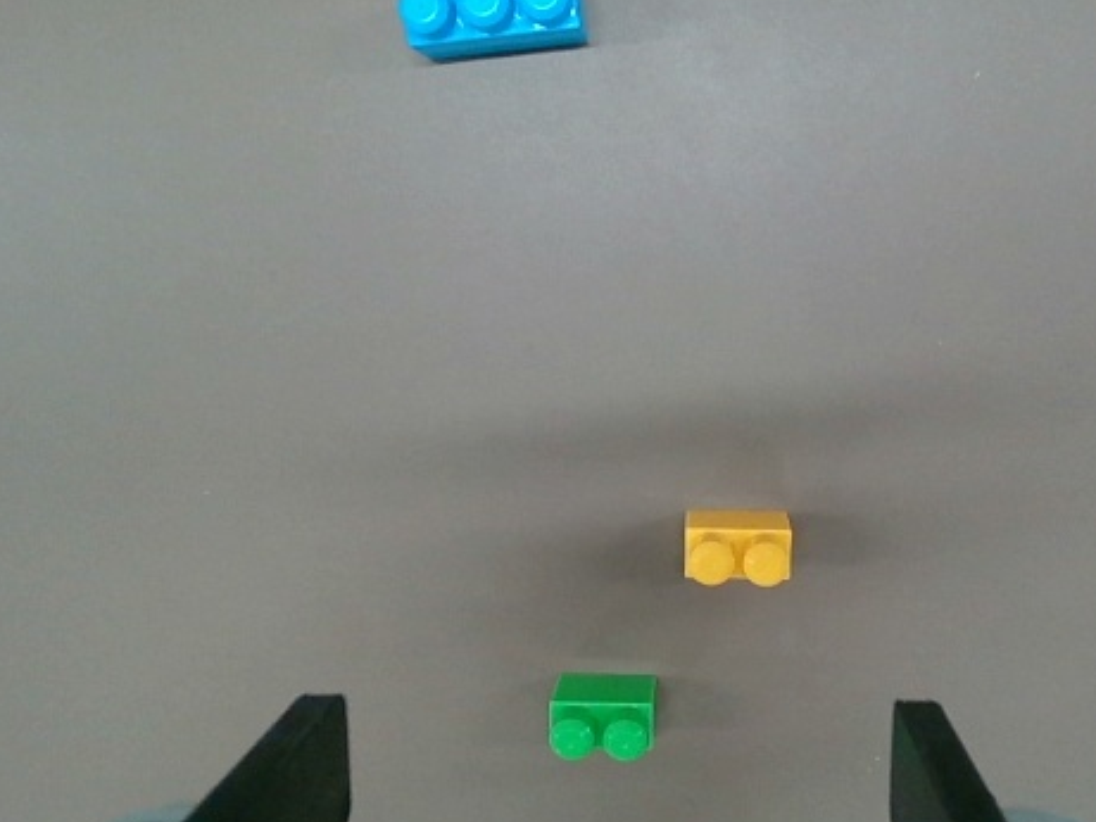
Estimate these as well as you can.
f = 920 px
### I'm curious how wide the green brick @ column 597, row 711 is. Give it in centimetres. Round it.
The green brick @ column 597, row 711: about 4cm.

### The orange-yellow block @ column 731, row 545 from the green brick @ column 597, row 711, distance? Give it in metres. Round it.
approx 0.13m

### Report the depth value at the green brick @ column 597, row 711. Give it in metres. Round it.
I'd estimate 0.56m.

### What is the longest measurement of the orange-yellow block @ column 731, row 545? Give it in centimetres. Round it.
Probably 6cm.

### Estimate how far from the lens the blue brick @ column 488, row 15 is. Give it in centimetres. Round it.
It's about 49cm away.

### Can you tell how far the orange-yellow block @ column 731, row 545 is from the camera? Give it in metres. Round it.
The orange-yellow block @ column 731, row 545 sits about 0.54m away.

